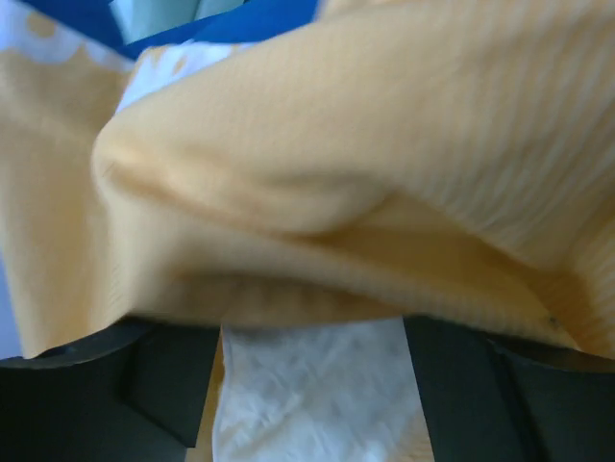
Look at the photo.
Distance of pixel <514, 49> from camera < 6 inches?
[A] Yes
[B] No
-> A
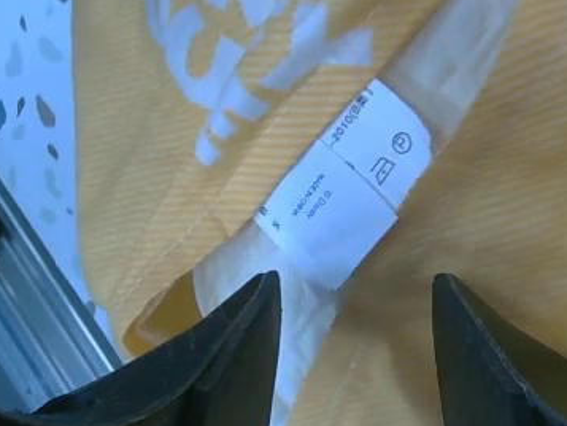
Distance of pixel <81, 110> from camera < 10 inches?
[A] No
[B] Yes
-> B
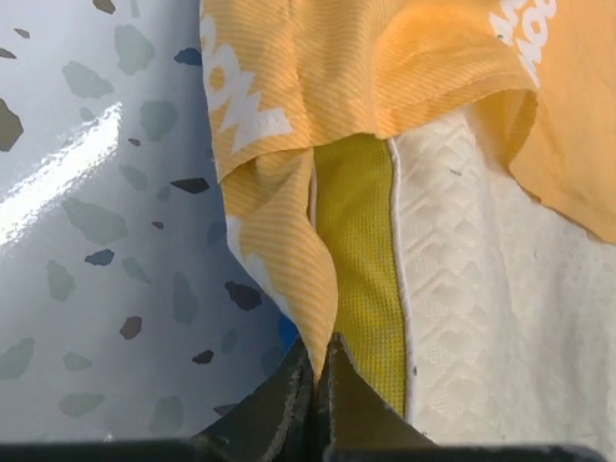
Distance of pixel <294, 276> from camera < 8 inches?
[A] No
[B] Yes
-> B
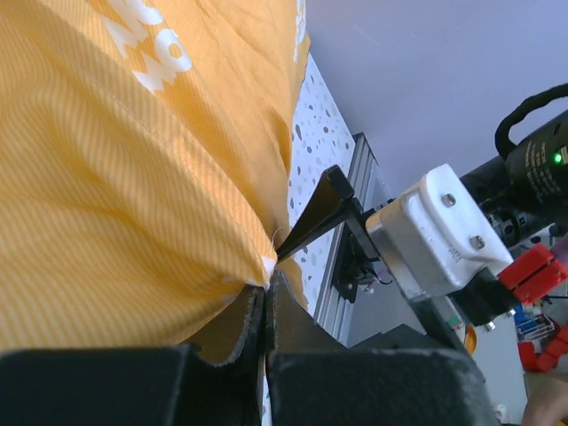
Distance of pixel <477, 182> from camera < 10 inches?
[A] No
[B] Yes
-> B
